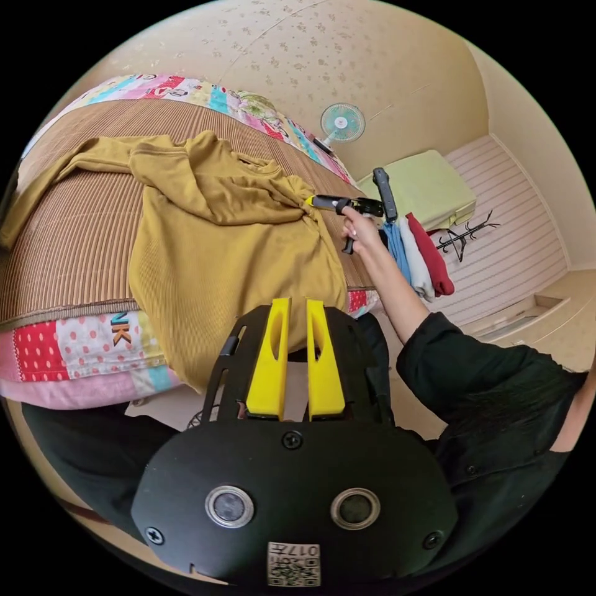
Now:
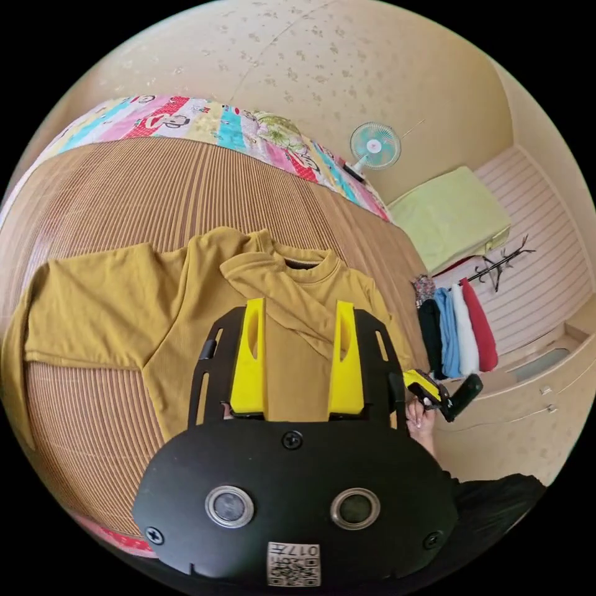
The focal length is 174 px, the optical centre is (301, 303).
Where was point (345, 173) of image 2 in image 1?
[314, 144]
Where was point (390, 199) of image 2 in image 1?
[358, 177]
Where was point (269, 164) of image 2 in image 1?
[246, 125]
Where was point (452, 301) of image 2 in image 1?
[398, 228]
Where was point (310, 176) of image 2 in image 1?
[279, 137]
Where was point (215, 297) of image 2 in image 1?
[201, 162]
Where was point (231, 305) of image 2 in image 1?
[210, 170]
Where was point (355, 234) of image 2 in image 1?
[311, 175]
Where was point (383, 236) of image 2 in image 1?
[341, 188]
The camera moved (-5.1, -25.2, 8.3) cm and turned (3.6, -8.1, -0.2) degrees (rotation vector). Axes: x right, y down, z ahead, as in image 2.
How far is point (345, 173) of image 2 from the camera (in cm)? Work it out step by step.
In image 1: (314, 144)
Lens distortion: too large to triangulate
Depth ≈ 89.3 cm
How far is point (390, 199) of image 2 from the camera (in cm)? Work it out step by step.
In image 1: (358, 177)
Lens distortion: too large to triangulate
Depth ≈ 159.2 cm
